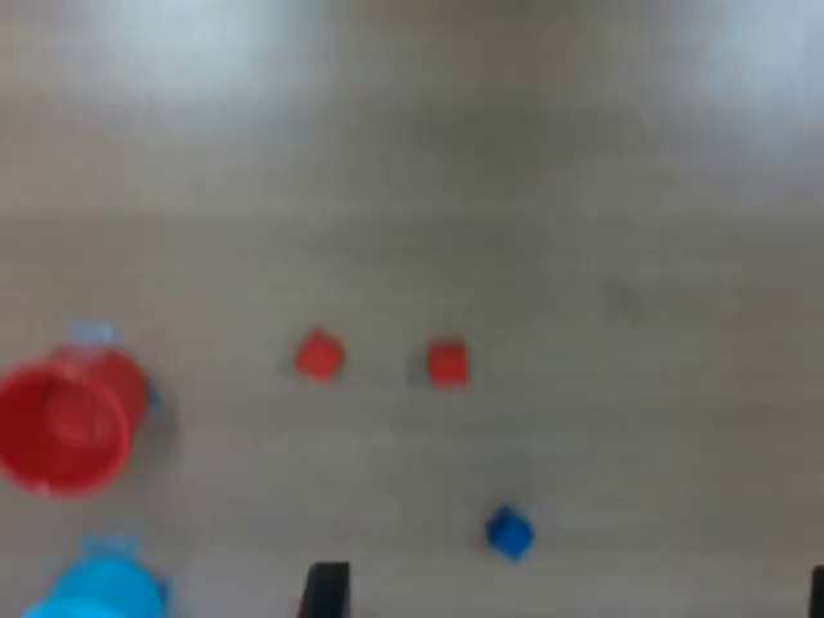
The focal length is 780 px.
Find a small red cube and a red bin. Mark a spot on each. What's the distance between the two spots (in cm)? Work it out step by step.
Small red cube: at (318, 361), depth ≈ 54.9 cm
Red bin: at (72, 406), depth ≈ 57.1 cm
Gap across the image ≈ 18.2 cm
Depth gap = 57.1 - 54.9 = 2.2 cm
Distance = √(gap across the image² + depth gap²) = √(18.2² + 2.2²) = 18.3 cm
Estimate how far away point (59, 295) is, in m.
0.554
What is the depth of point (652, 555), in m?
0.640
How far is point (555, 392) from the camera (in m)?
0.595
